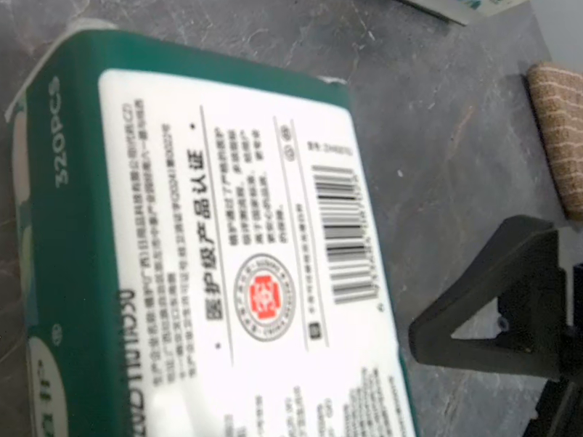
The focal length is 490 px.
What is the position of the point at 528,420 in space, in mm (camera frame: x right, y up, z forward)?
(132, -112, 342)

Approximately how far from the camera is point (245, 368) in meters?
0.10

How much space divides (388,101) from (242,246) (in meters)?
0.22

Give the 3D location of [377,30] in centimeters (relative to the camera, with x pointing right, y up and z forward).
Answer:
(4.7, 10.5, 31.3)

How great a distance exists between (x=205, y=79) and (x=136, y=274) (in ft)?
0.15

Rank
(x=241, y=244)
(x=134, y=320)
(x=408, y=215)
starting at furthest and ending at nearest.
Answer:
(x=408, y=215) > (x=241, y=244) > (x=134, y=320)

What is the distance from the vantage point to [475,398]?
0.29m

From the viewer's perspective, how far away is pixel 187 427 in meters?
0.09

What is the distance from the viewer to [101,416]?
0.08 meters

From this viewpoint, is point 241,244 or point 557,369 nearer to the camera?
point 241,244

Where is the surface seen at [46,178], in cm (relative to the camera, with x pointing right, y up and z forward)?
(-5.2, 0.8, 9.4)

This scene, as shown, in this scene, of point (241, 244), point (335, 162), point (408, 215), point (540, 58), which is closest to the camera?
point (241, 244)

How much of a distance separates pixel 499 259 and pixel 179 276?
0.570 feet

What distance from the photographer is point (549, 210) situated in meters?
0.45

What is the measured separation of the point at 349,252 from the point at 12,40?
0.11m

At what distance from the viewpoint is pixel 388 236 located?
267mm

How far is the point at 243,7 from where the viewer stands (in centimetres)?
22.1

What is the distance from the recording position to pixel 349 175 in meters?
0.14

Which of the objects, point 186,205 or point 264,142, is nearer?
point 186,205

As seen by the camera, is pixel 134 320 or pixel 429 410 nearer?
pixel 134 320

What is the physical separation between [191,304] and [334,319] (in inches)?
1.59

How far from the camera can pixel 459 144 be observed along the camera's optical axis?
1.175ft

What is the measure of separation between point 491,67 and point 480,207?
5.35 inches
